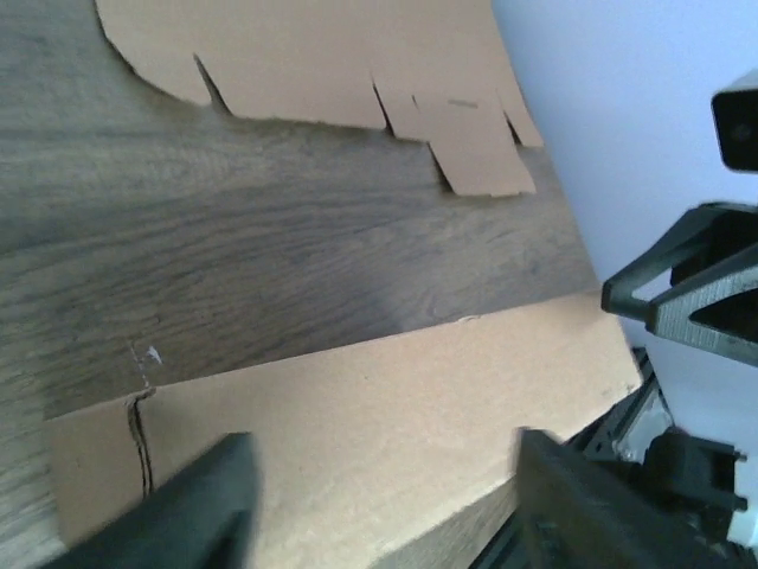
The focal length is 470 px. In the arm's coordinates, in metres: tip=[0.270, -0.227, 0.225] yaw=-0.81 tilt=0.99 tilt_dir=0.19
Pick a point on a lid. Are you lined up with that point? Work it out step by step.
Lid: at (355, 427)
Spot straight below the gripper: (299, 458)
Error right in the image ≈ 0.018 m
Error up in the image ≈ 0.009 m
Image right, in the arm's axes = (cos(yaw), sin(yaw)) = (cos(-0.81), sin(-0.81)) = (0.689, -0.724)
Image up, in the arm's axes = (-sin(yaw), cos(yaw)) = (0.724, 0.689)
Move = error right × image right + error up × image up = 0.018 × (0.689, -0.724) + 0.009 × (0.724, 0.689) = (0.019, -0.007) m
New position = tip + move = (0.270, -0.227) + (0.019, -0.007) = (0.289, -0.234) m
Length of the move = √(0.019² + (-0.007)²) = 0.02025 m
Lined up (within 0.02 m)? 0.02025 ≥ 0.02, so no
